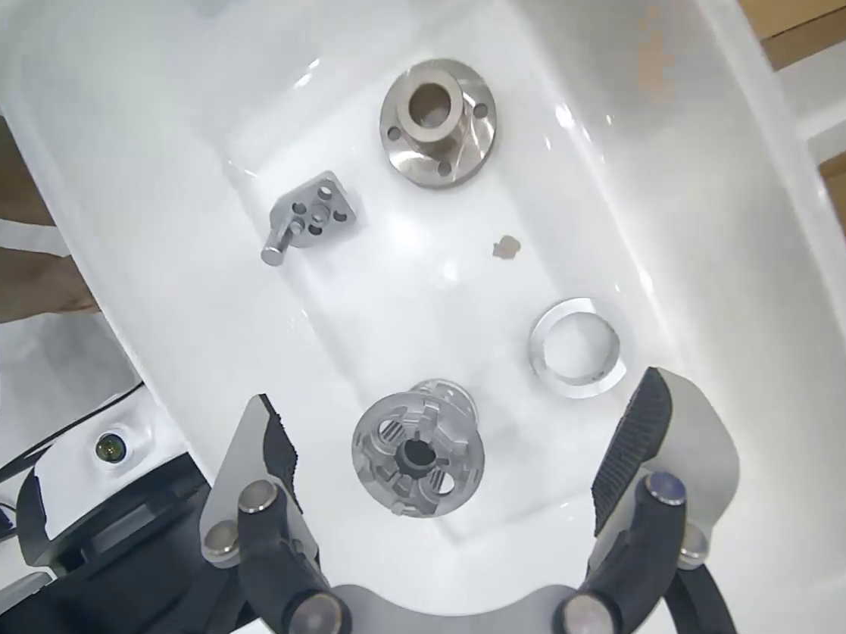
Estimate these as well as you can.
I'm wondering whether the spoked wheel at [416, 458] is less wide than 0.09 m. Reply YES or NO. YES
Using depth, how far is the pinned bracket at [313, 210] from the flanged hub at [437, 133]? Tell me briefly. Roughly 0.074 m.
